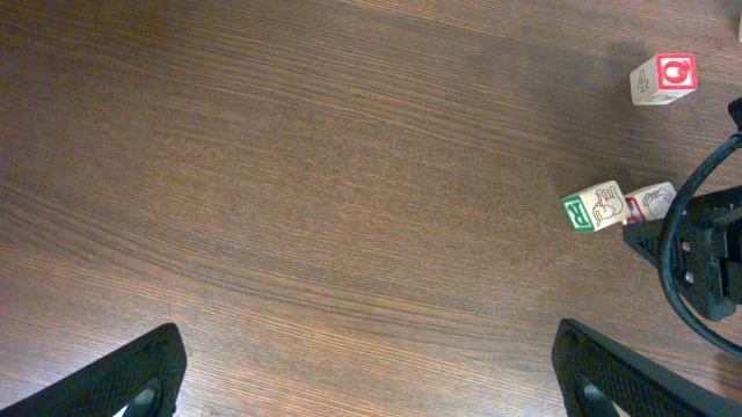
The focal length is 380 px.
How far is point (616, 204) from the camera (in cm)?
28.2
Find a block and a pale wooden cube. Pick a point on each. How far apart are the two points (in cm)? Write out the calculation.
Block: at (663, 79), depth ~ 29.3 cm
Pale wooden cube: at (647, 200), depth ~ 28.6 cm
Difference in the image plane ~ 9.8 cm
Depth difference = 29.3 - 28.6 = 0.7 cm
Total distance = sqrt(difference in the image plane**2 + depth difference**2) = sqrt(9.8**2 + 0.7**2) = 9.8 cm
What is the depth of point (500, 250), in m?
0.309
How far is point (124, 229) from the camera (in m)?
0.314
